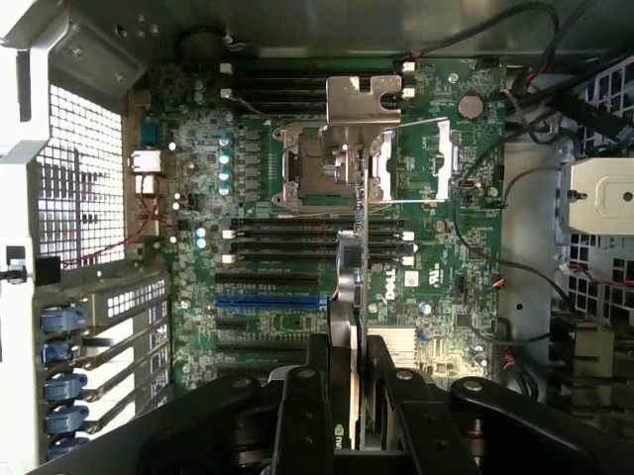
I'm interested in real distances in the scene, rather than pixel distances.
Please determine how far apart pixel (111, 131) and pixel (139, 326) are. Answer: about 0.146 meters
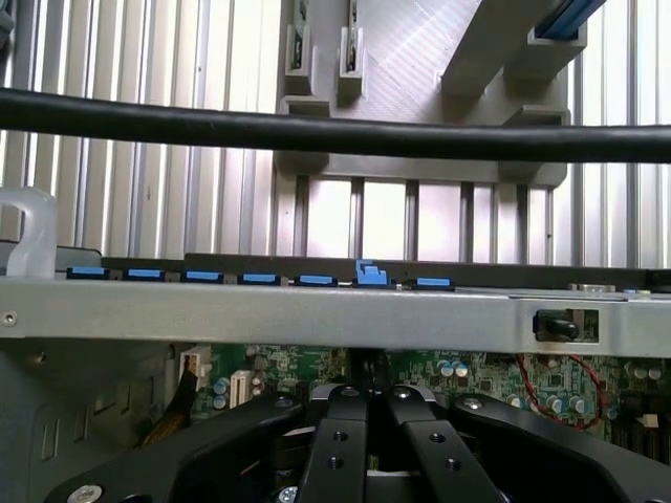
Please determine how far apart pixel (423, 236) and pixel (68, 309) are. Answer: about 0.226 meters
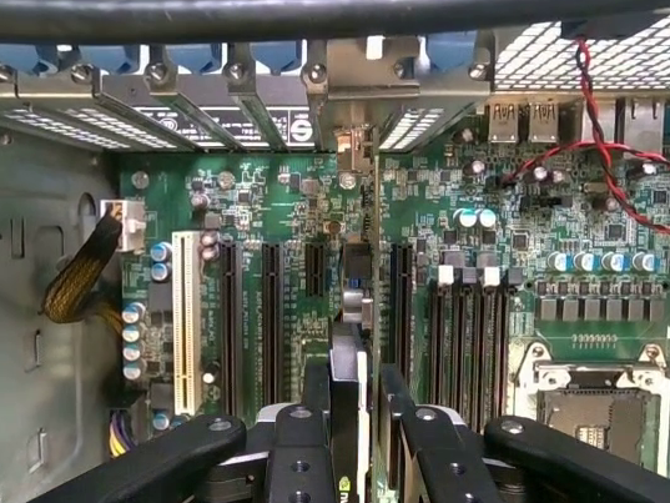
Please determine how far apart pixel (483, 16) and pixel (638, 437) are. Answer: about 0.242 meters
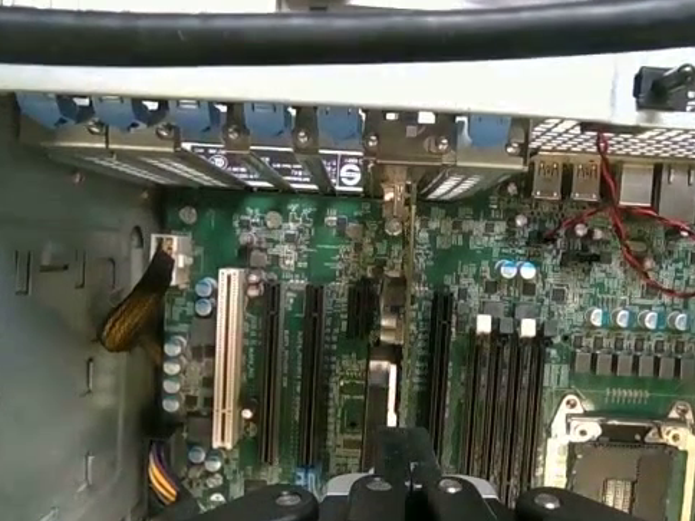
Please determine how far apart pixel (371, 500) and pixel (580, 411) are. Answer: about 0.204 meters
